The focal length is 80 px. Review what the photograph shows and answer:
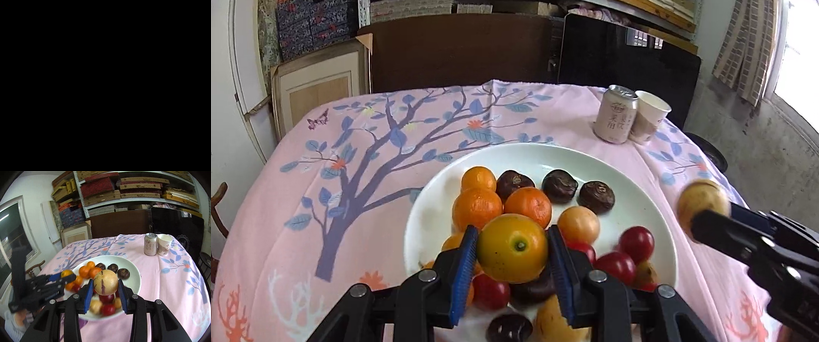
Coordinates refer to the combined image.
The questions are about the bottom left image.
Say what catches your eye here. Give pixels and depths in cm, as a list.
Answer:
- can (150,244): 29.4 cm

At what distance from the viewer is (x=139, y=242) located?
1.397ft

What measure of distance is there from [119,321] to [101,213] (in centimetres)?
121.0

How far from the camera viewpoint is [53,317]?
45mm

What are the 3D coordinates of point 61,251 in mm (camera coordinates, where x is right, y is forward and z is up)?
(-358, 576, 70)

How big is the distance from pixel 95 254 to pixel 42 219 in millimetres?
1304

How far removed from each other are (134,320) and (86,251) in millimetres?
461

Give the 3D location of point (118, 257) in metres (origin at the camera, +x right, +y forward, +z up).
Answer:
(0.050, 0.313, 0.013)

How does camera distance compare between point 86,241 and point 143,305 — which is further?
point 86,241

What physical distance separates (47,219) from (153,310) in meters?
1.608

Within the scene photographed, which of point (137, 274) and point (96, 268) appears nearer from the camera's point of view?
point (137, 274)

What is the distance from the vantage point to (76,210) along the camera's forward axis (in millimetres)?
1112

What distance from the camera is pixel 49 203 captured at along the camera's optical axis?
909 millimetres

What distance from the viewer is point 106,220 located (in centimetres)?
101.9

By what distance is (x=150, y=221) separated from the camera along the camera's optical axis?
2.750 feet

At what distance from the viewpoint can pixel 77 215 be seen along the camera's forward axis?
1157 millimetres

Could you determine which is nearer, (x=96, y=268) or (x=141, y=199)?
(x=96, y=268)

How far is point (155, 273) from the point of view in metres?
0.245
